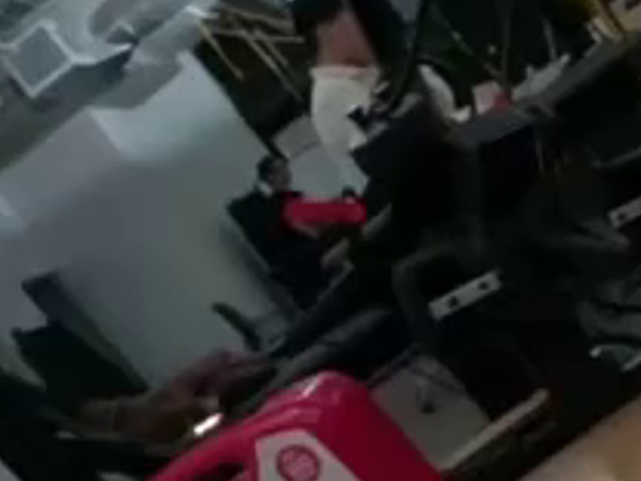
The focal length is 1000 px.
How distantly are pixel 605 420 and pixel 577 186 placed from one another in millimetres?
229

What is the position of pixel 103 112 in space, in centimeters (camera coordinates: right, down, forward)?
(-95.5, -57.4, 512.0)

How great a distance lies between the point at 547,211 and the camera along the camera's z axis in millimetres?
590

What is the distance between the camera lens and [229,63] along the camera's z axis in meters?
5.088

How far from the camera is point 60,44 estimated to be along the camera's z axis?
16.823 ft

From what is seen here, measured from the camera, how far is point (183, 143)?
5101 millimetres

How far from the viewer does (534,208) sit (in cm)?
59.1

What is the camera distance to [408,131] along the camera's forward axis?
0.626 metres

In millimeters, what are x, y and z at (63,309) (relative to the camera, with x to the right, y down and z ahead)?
(-1154, 342, 5094)

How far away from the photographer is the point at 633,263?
60.8cm

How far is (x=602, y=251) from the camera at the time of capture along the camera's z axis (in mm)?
575

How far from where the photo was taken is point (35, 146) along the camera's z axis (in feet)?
16.815

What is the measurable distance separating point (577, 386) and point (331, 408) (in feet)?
0.679

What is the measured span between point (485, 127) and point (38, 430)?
0.425 meters

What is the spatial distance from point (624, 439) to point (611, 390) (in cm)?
7.2

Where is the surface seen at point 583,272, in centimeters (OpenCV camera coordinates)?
(15.7, 1.8, 58.8)
